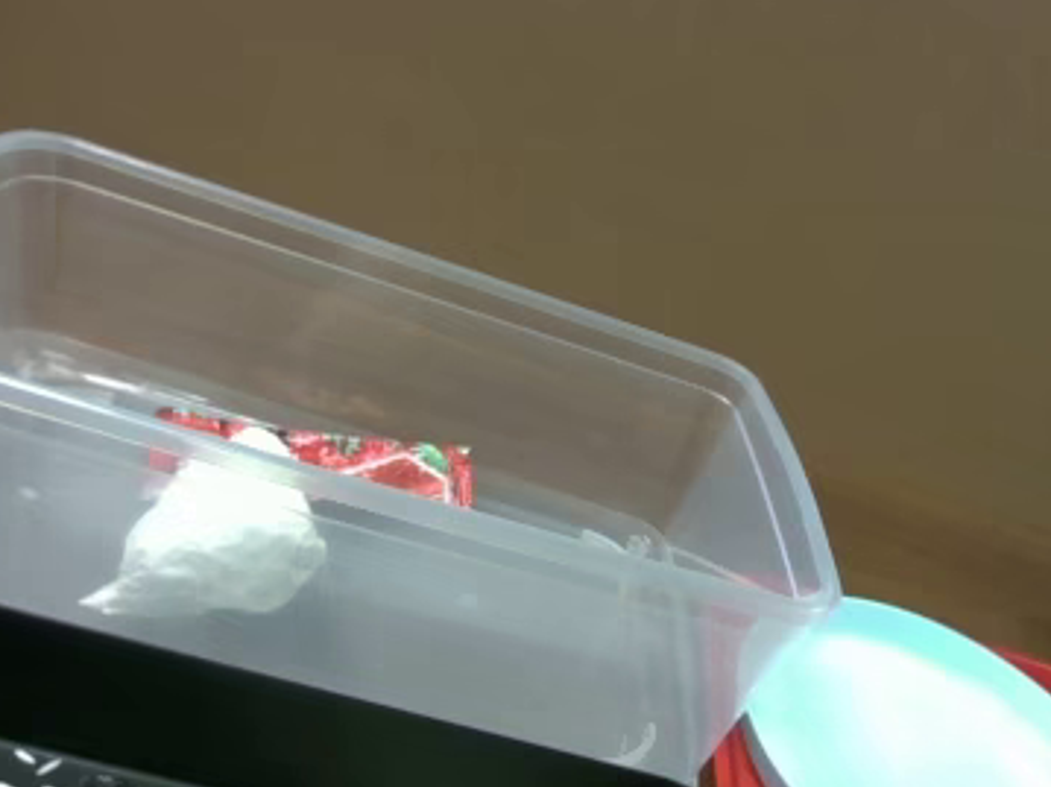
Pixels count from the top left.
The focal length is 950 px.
Is the red snack wrapper closer to the camera or farther from it than the white tissue?
[A] closer
[B] farther
Answer: B
I need the white tissue at the red snack wrapper. Do I move it left or right in the picture?
[A] right
[B] left
Answer: A
Is the white tissue narrow enough for a 7.6 cm grip?
[A] No
[B] Yes
Answer: B
Moving the red snack wrapper horizontally to reach the pale blue plate near <926, 762>: right or left?
[A] left
[B] right
Answer: B
Does the pale blue plate near <926, 762> have to move farther from or closer to the camera to get to the white tissue?
[A] farther
[B] closer
Answer: B
The pale blue plate near <926, 762> won't move. To reach it, does the red snack wrapper go up or down in the image?
[A] up
[B] down
Answer: B
